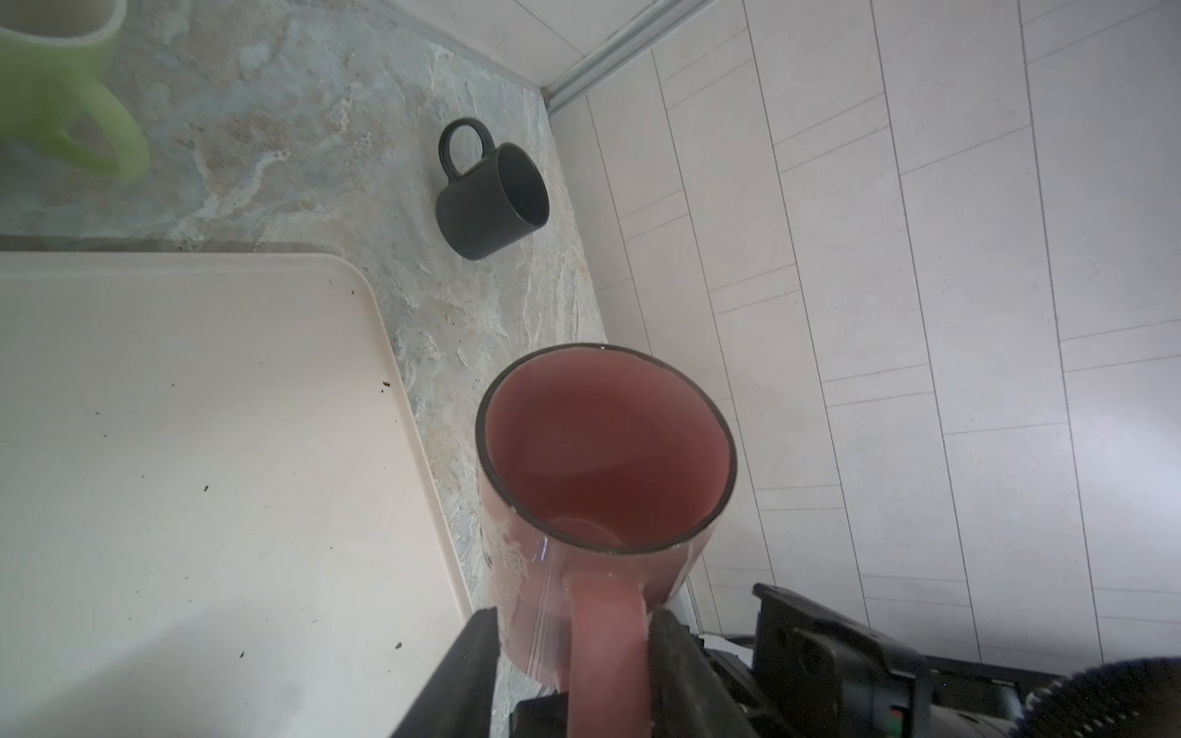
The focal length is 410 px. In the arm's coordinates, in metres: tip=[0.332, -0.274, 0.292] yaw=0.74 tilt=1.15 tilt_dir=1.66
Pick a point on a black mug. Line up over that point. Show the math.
Black mug: at (494, 201)
Spot straight below the gripper: (193, 586)
Offset right in the picture: about 0.133 m
Offset up in the picture: about 0.323 m
Picture right, in the arm's axes = (cos(yaw), sin(yaw)) = (cos(0.74), sin(0.74)) = (0.738, 0.674)
Picture up, in the arm's axes = (-sin(yaw), cos(yaw)) = (-0.674, 0.738)
Move = offset right * picture right + offset up * picture up = 0.133 * (0.738, 0.674) + 0.323 * (-0.674, 0.738) = (-0.120, 0.328) m
Target = tip + move = (0.332, -0.274) + (-0.120, 0.328) = (0.212, 0.054) m
Length of the move = sqrt((-0.120)^2 + 0.328^2) = 0.349 m
Lined up before moving (within 0.02 m)? 0.349 >= 0.02, so no
